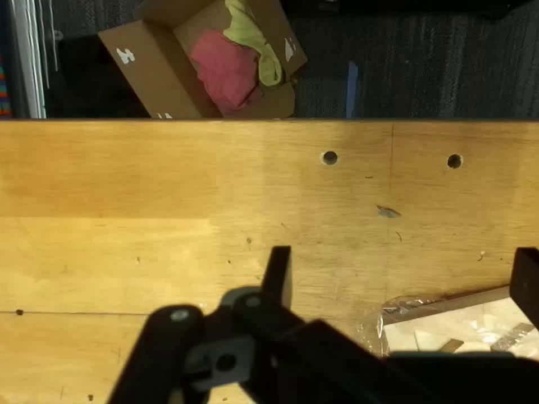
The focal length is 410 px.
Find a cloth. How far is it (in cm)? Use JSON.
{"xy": [225, 59], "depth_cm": 104.2}
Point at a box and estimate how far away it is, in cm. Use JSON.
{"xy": [147, 44], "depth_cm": 89.4}
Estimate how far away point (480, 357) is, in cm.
9.6
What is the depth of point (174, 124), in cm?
25.8
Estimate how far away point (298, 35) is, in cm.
108.6
